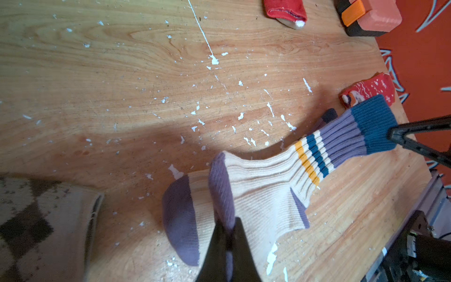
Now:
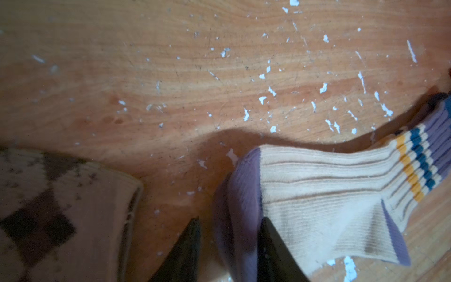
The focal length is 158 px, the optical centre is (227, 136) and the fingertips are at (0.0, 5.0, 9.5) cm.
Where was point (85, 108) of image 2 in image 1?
[61, 146]
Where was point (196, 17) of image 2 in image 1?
[143, 79]
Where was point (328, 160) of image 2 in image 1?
[253, 166]
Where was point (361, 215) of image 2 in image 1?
[283, 201]
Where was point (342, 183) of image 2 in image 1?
[265, 180]
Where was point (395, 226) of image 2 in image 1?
[301, 204]
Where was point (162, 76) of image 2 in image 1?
[118, 120]
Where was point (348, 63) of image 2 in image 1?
[259, 97]
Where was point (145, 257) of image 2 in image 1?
[105, 247]
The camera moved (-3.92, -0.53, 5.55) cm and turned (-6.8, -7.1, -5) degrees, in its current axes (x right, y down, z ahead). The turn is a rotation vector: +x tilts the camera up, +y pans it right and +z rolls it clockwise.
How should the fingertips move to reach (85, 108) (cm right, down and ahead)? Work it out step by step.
Match in image 1: (61, 146)
Lens distortion: small, but non-square pixels can throw off triangulation
Depth ~ 8.4 cm
Right of the camera = (x - centre x) * depth / focal length = (85 - 227) * 8.4 / 158 = -7.5 cm
Down from the camera = (y - centre y) * depth / focal length = (108 - 136) * 8.4 / 158 = -1.5 cm
From the fingertips = (right, down, depth) - fingertips = (-7.5, -1.5, 8.4) - (0.0, 5.0, 9.5) = (-7.5, -6.5, -1.1) cm
Between the fingers? no
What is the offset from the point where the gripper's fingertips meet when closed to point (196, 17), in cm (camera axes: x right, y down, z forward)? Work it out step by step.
Match in image 1: (143, 79)
Lens distortion: small
Without the rotation = (143, 79) rotated by (6.8, 7.1, 5) degrees = (169, 54)
Parallax in y = 54 - 17 = 37 px
Pixels from centre = 54 - 136 = -82 px
Depth = (focal length * move down - pixels from centre * move ahead) / parallax = (158 * (-0.53) - (-82) * 5.55) / 37 = (-83.74 - (-455.1)) / 37 = 371.36 / 37 = 10.0 cm
Right of the camera ~ -2.0 cm
Down from the camera ~ -7.1 cm
From the fingertips = (right, down, depth) - fingertips = (-2.0, -7.1, 10.0) - (0.0, 5.0, 9.5) = (-2.0, -12.1, 0.5) cm
Between the fingers? no
